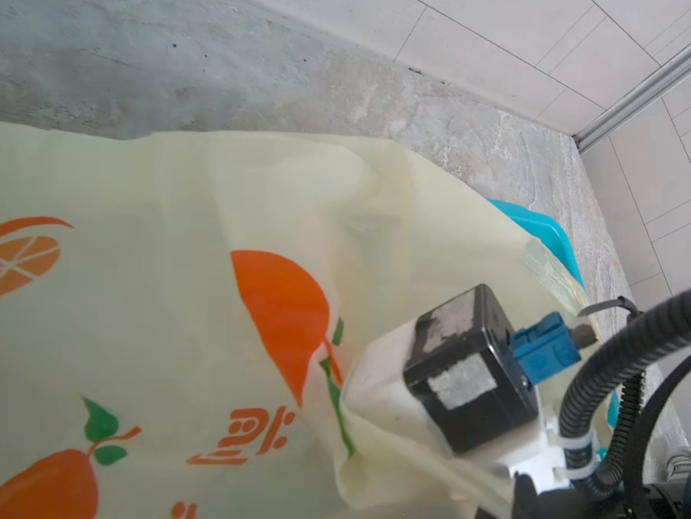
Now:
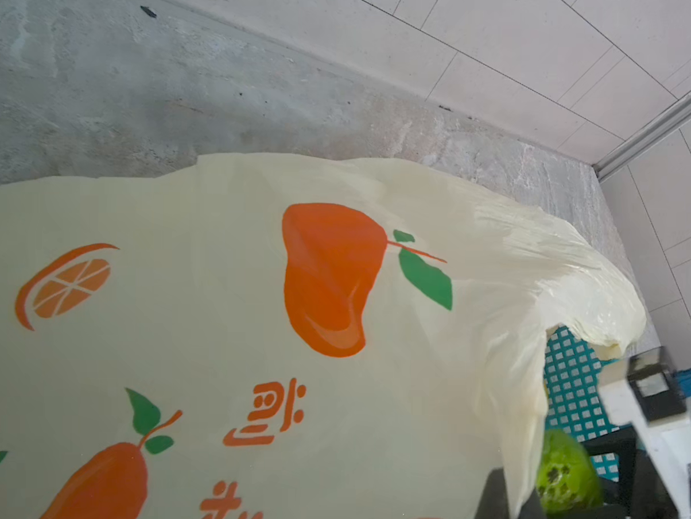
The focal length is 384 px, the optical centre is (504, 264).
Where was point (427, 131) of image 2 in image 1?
[395, 95]
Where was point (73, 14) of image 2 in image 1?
out of view
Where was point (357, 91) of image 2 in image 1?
[315, 48]
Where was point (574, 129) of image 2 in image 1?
[553, 96]
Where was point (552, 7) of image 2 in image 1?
out of view
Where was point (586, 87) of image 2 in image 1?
[566, 50]
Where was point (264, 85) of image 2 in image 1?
[203, 37]
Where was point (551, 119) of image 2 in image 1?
[529, 85]
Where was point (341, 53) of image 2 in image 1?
[295, 4]
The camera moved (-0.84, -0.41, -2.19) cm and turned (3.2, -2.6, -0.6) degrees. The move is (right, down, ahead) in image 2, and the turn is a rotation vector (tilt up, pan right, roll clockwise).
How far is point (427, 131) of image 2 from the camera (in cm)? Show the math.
Match in image 1: (395, 95)
Lens distortion: small, but non-square pixels can throw off triangulation
Depth: about 50.2 cm
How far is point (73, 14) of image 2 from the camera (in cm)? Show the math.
Match in image 1: out of view, so can't triangulate
Depth: about 28.9 cm
